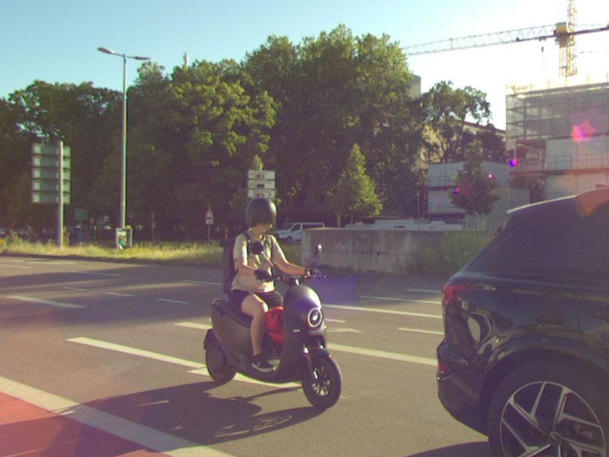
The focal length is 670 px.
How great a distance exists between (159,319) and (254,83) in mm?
62900

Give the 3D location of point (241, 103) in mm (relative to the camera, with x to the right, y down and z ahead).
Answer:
(-6003, -11857, 66733)

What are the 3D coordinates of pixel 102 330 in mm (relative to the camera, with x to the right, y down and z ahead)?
(-2809, 1393, 9951)

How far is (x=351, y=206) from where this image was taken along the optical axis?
136ft

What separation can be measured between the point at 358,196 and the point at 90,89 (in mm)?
51249

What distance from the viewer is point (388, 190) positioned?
7748 cm

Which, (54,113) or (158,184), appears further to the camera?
(54,113)

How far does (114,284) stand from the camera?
17559mm

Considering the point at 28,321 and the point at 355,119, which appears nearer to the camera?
the point at 28,321

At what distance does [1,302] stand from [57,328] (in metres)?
4.54

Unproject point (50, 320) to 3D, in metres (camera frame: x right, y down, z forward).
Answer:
(-3.99, 1.41, 11.33)

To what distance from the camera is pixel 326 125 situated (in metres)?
73.2

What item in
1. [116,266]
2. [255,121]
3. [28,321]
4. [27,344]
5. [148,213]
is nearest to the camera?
[27,344]

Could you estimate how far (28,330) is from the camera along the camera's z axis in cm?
1026

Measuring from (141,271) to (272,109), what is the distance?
4991cm

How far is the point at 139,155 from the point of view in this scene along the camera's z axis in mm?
61694

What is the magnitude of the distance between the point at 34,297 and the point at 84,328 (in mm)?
5341

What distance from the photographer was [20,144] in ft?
277

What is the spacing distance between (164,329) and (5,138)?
82.1 m

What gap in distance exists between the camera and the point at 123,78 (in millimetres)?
29960

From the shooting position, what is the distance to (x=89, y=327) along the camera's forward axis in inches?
402

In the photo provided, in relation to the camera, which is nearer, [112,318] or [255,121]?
[112,318]

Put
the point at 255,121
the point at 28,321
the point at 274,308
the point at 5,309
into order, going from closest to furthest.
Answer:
the point at 274,308 < the point at 28,321 < the point at 5,309 < the point at 255,121
